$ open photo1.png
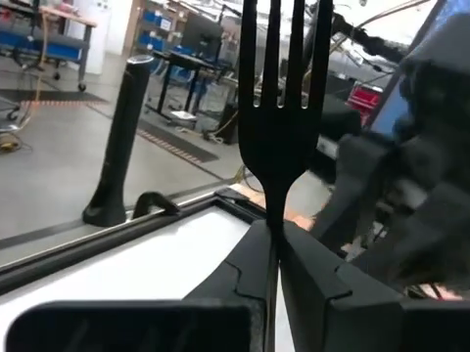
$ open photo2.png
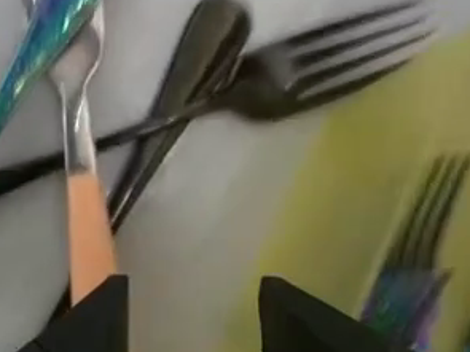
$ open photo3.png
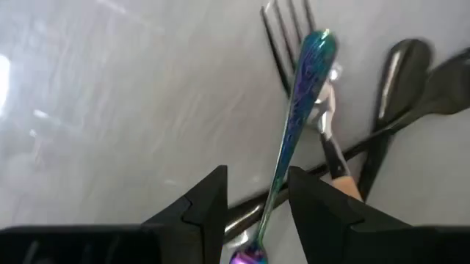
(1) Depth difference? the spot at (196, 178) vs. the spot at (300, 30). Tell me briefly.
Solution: Depth difference is 0.02 m.
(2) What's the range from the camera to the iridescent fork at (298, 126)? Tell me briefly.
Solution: The iridescent fork at (298, 126) sits about 0.13 m away.
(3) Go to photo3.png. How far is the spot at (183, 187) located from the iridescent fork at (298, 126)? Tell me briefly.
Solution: They're about 0.08 m apart.
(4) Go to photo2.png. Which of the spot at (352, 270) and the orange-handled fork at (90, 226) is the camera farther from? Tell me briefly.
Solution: The spot at (352, 270) is farther.
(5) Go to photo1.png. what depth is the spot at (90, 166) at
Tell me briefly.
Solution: That's 2.60 m.
